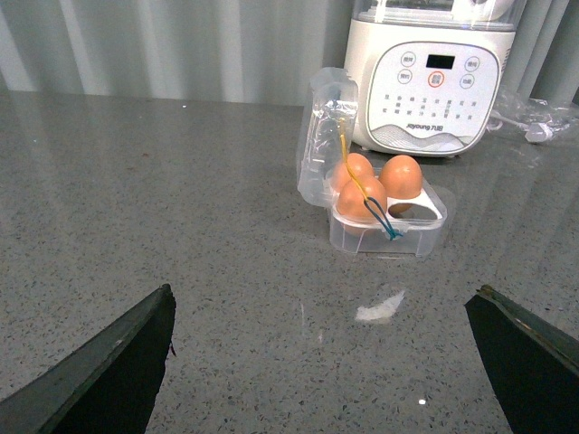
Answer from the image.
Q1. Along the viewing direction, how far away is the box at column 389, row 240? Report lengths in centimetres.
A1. 31.0 centimetres

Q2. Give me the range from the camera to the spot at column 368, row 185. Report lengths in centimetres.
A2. 30.2 centimetres

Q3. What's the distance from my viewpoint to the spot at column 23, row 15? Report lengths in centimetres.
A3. 66.4 centimetres

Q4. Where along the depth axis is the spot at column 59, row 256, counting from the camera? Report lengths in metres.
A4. 0.298 metres

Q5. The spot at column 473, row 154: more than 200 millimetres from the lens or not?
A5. Yes

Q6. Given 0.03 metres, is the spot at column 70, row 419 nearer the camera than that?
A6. No

